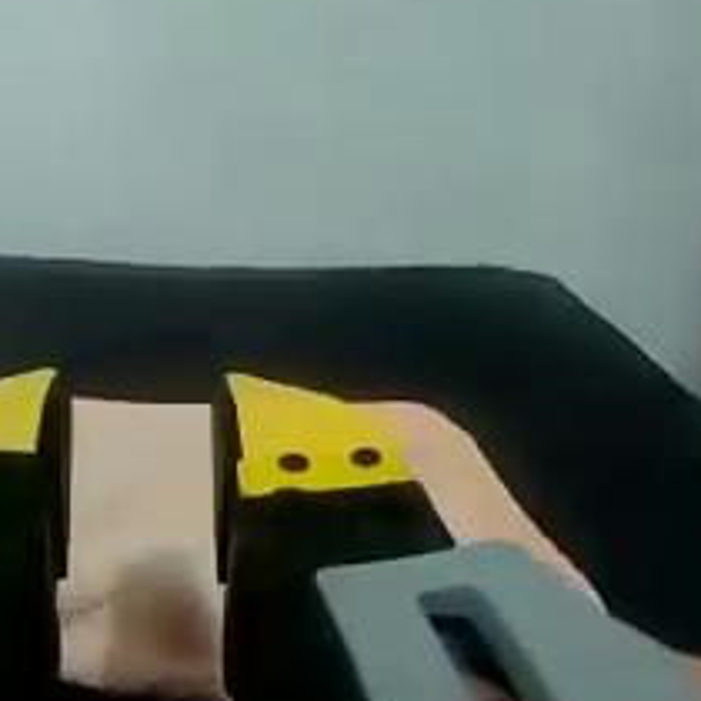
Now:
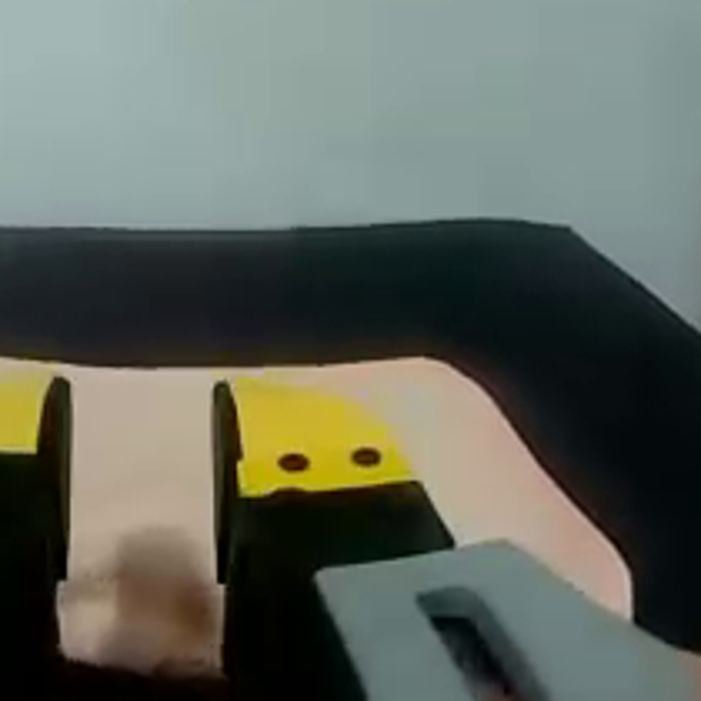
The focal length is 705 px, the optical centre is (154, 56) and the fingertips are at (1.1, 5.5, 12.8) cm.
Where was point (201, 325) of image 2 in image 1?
[192, 360]
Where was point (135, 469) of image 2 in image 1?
[129, 496]
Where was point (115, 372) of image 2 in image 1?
[103, 403]
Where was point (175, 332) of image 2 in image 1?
[165, 366]
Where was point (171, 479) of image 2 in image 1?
[166, 505]
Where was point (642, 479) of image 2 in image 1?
[620, 524]
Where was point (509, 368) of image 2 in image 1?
[489, 412]
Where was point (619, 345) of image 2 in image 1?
[598, 393]
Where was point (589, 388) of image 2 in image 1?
[567, 435]
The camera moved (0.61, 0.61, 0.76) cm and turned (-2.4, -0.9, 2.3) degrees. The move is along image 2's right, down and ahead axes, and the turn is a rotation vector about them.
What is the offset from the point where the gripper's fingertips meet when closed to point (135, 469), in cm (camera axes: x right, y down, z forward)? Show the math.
Match in image 1: (129, 496)
Lens distortion: significant, but it mostly cancels in the depth
Corrected for the turn = (129, 496) rotated by (2.4, 0.9, -2.3) degrees = (157, 456)
Disparity in x = 157 - 135 = 22 px
Pixels from centre = 157 - 154 = 3 px
Depth = (focal length * move right - pixels from centre * move ahead) / disparity = (705 * 0.61 - 3 * 0.76) / 22 = (430.05 - 2.28) / 22 = 427.77 / 22 = 19.4 cm
Right of the camera ≈ -0.6 cm
Down from the camera ≈ 12.9 cm
Offset = (right, down, depth) - fingertips = (-0.6, 12.9, 19.4) - (1.1, 5.5, 12.8) = (-1.7, 7.4, 6.6) cm
Is that point where the fingertips would close? no
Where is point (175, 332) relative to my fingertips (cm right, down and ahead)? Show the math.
Match in image 1: (165, 366)
Lens distortion: too large to triangulate
Depth by eye ≈ 34.0 cm
Right of the camera ≈ 1.0 cm
Down from the camera ≈ 14.0 cm
Offset = (right, down, depth) - fingertips = (1.0, 14.0, 34.0) - (1.1, 5.5, 12.8) = (-0.1, 8.5, 21.2) cm
Is that point where the fingertips would close? no
